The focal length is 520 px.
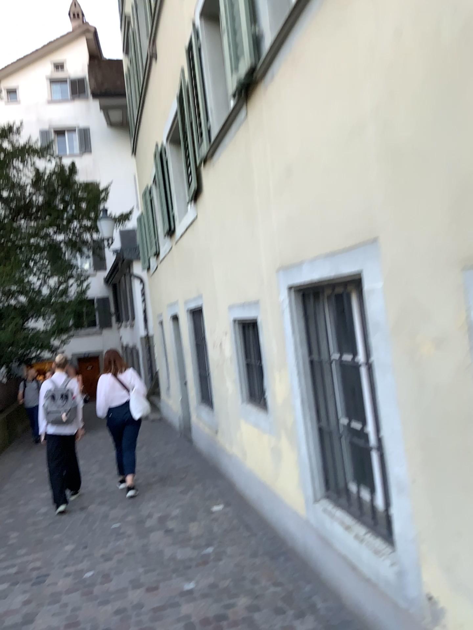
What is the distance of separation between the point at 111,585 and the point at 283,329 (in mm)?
2080

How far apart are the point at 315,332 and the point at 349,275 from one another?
65cm

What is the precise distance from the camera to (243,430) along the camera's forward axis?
484cm

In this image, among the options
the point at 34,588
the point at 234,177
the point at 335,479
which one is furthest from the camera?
the point at 234,177

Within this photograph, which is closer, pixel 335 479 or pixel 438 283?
pixel 438 283

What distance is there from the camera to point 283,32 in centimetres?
291

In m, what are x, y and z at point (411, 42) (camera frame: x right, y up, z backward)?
(0.60, 0.92, -1.80)

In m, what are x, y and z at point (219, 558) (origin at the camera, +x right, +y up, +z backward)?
(-0.11, -1.78, -3.71)

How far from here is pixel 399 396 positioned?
2135 mm

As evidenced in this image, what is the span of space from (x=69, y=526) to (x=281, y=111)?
162 inches

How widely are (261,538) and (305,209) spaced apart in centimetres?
254

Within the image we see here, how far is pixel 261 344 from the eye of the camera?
3.99 metres

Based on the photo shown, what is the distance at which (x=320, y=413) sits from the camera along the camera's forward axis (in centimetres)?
329

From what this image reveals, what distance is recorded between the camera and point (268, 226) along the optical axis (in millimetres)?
3500

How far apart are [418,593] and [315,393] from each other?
1.34 metres

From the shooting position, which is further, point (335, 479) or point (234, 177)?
point (234, 177)

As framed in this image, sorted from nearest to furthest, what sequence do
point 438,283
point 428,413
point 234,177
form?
point 438,283
point 428,413
point 234,177

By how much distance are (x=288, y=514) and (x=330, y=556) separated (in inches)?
28.0

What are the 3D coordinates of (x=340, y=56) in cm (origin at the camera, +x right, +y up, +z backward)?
(46, 111, -231)

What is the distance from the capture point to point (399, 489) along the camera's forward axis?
7.22 ft

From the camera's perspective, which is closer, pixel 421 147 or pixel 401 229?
pixel 421 147

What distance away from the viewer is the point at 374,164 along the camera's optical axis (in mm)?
2123

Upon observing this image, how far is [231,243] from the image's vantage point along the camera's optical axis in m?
4.54
